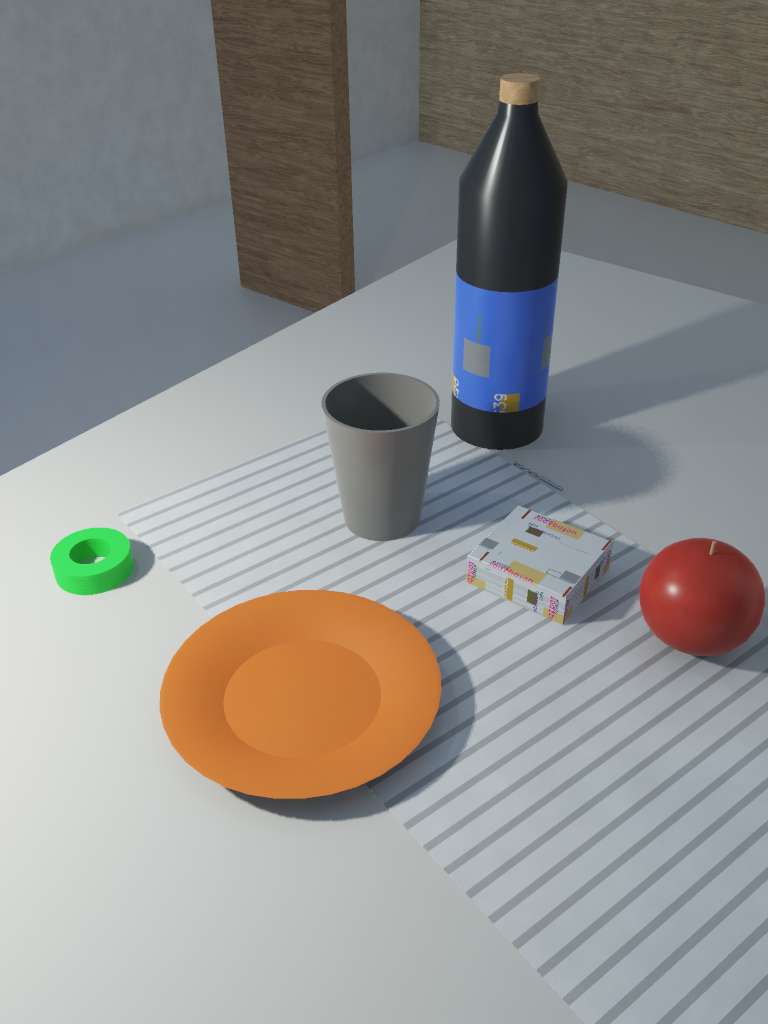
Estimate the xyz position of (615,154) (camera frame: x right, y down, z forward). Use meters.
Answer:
(0.885, -1.367, 3.723)

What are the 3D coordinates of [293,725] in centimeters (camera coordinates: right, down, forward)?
(-5.9, 13.8, 63.1)

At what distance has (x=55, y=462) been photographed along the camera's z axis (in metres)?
0.89

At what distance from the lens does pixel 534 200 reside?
76.0 centimetres

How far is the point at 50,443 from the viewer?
7.846 feet

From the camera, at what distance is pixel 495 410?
0.87m

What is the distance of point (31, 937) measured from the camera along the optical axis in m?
0.52

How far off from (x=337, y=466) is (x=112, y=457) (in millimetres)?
253

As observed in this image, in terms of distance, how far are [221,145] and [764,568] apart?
3.34m

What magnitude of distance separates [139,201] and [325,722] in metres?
3.24

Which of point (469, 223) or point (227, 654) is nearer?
point (227, 654)

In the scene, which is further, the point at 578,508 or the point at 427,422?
the point at 578,508

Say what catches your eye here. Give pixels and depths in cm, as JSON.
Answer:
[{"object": "bottle", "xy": [507, 274], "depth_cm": 79.5}, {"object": "cup", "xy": [383, 458], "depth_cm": 73.0}]

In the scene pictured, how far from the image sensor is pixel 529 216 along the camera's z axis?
30.20 inches

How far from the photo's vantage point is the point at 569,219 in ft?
11.73

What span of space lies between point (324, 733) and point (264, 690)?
0.06 metres

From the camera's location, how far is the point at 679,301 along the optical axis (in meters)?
1.15

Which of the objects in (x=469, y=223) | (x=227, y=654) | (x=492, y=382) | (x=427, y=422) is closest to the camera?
(x=227, y=654)
